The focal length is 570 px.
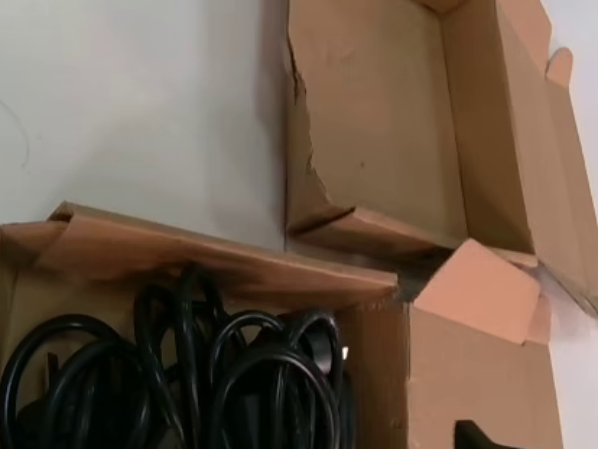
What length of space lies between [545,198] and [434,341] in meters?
0.205

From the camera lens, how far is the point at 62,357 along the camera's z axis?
0.234 m

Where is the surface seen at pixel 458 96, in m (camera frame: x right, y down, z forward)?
(0.128, -0.103, 0.454)

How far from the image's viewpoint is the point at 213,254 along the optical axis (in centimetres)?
23.8

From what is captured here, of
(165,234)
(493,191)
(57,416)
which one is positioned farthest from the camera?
(493,191)

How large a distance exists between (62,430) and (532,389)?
0.324 metres

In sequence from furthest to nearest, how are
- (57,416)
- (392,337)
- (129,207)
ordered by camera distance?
(392,337) > (129,207) > (57,416)

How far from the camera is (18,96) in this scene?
25.7cm

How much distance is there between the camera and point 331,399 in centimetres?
22.4

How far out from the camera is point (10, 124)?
25.2 cm

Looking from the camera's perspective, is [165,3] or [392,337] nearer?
[392,337]

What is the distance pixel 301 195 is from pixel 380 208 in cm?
8.2

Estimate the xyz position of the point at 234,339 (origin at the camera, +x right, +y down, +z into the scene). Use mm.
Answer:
(-28, 50, 246)

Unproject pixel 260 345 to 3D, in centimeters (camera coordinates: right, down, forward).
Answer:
(-1.5, 4.7, 22.1)

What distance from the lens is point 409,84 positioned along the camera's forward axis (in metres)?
0.431

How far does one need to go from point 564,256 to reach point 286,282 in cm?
29.9

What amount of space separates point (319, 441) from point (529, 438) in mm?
222

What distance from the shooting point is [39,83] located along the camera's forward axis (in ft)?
0.869

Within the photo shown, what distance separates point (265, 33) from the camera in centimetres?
36.2

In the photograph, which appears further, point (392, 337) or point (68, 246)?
point (392, 337)

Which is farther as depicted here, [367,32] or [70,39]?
[367,32]

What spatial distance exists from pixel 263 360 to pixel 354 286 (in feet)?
0.282

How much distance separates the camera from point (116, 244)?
21.9 cm
